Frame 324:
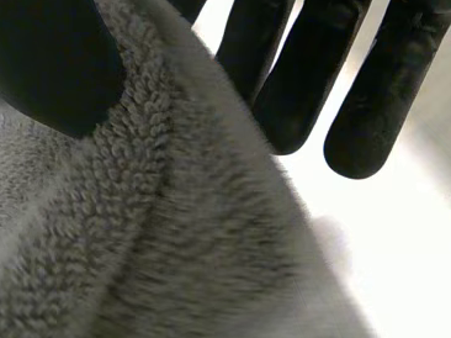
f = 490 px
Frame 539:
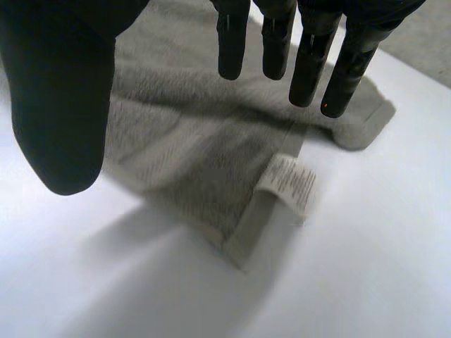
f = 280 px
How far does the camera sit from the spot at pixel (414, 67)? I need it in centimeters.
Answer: about 58.4 cm
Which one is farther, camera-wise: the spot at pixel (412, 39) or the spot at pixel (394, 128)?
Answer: the spot at pixel (412, 39)
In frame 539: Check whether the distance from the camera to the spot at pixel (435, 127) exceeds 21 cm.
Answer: yes
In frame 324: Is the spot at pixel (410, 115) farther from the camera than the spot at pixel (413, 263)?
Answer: yes
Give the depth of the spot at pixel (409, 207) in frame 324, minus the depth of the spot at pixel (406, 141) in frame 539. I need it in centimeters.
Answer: 6.8 cm
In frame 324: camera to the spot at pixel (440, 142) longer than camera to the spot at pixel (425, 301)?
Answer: yes
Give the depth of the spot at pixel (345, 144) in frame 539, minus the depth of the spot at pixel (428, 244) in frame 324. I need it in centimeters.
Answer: -7.8 cm
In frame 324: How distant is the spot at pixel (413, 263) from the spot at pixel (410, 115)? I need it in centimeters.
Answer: about 24.6 cm
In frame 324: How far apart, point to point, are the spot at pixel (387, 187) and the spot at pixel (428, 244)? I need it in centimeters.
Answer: about 6.3 cm
